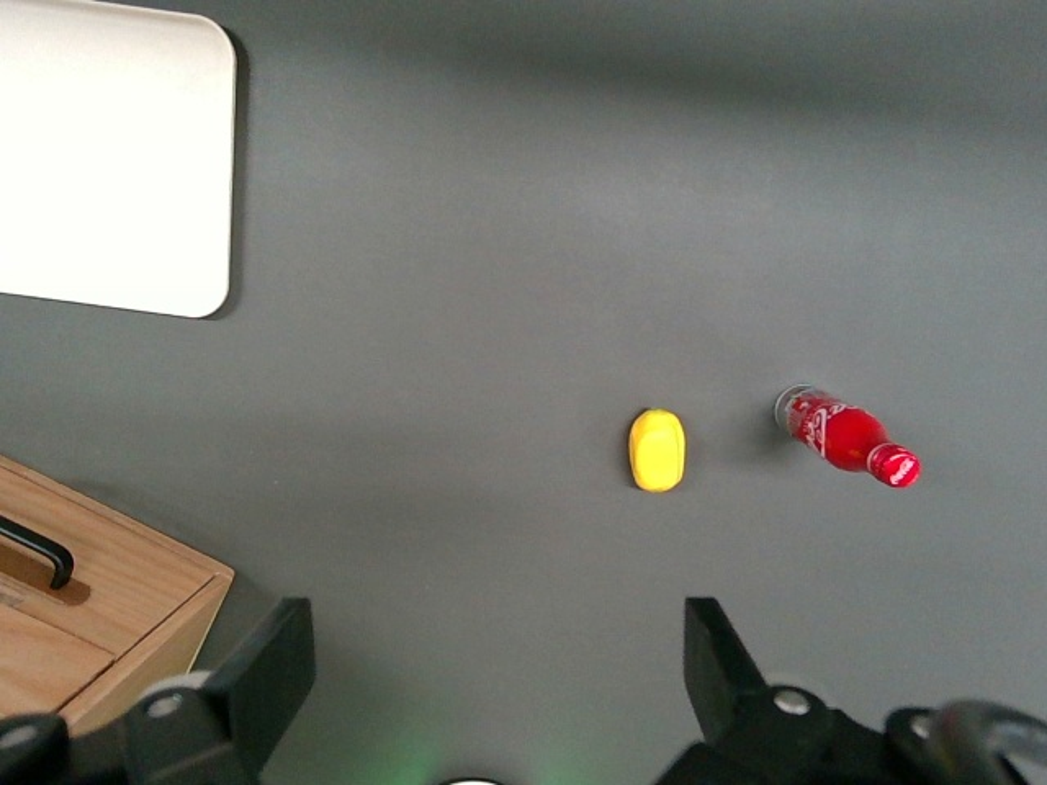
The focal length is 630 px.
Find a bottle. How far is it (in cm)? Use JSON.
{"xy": [841, 432], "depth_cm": 48.5}
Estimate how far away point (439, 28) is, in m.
0.548
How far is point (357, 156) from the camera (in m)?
0.570
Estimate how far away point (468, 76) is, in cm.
55.5
